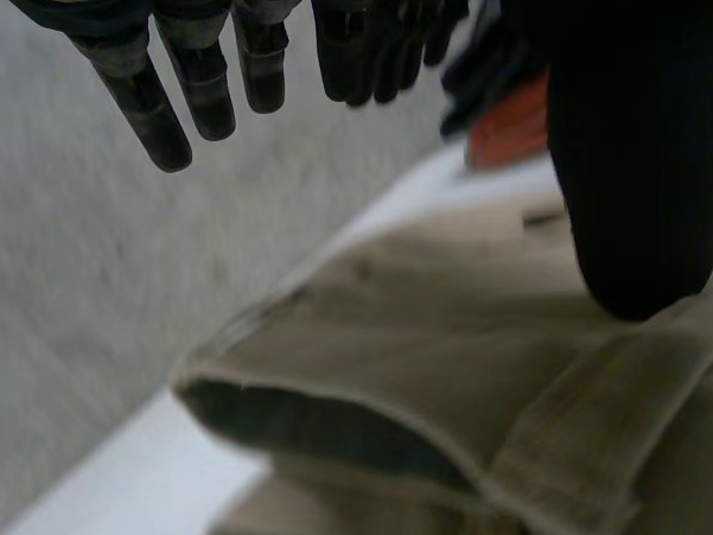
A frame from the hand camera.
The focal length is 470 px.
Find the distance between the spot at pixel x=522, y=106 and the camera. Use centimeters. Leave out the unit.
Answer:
47
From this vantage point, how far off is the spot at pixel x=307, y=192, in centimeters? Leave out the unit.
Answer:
71
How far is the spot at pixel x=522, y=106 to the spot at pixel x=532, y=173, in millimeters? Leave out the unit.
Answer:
70
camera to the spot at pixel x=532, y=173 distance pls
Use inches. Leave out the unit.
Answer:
18
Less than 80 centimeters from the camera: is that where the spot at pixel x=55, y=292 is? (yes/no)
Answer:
Yes.
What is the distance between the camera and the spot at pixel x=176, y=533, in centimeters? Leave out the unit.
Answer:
29
